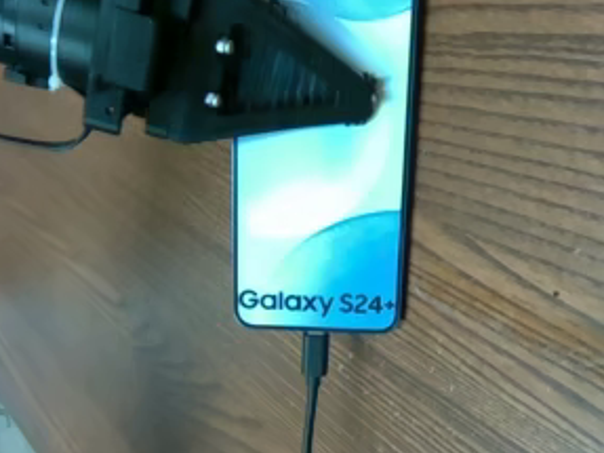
Tell me the distance from the viewpoint to the surface at 127,123.
A. 12.3 inches
B. 4.7 inches
C. 20.0 inches
D. 7.6 inches
=> C
Please report the distance between the lens and the surface at 550,30.
A. 19.0 inches
B. 9.6 inches
C. 4.9 inches
D. 37.2 inches
=> B
Is the surface at 476,386 or is the surface at 203,194 the farther one from the camera?
A. the surface at 476,386
B. the surface at 203,194
=> B
What distance separates the surface at 219,17 from the camera?
A. 18.2 inches
B. 10.2 inches
=> B
Along the camera's depth axis, how much farther is the surface at 51,274 than the surface at 320,154?
A. 26.7 inches
B. 13.8 inches
=> B
Straight-line distance, the surface at 219,17 to the surface at 476,386?
A. 3.4 inches
B. 7.1 inches
C. 1.7 inches
=> B
